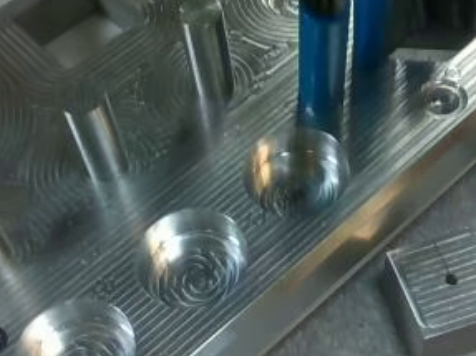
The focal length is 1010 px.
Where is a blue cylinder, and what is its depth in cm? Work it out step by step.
Pixel: (320, 15)
Opposite edges: (299, 62), (345, 62)
Span in the image = 345 - 299 = 46 px
Actual span ≈ 1.7 cm
Distance from the camera = focal length · actual span / span in the image = 1010 · 1.7 / 46 = 37.3 cm
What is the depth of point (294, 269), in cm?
36.1
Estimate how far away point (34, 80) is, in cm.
41.1
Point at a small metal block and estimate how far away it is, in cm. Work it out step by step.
Pixel: (453, 308)
Opposite edges: (433, 243), (467, 352)
Span in the image = √((467 - 433)² + (352 - 243)²) = 114 px
Actual span ≈ 4.4 cm
Distance from the camera = focal length · actual span / span in the image = 1010 · 4.4 / 114 = 39.0 cm
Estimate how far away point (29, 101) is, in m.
0.405
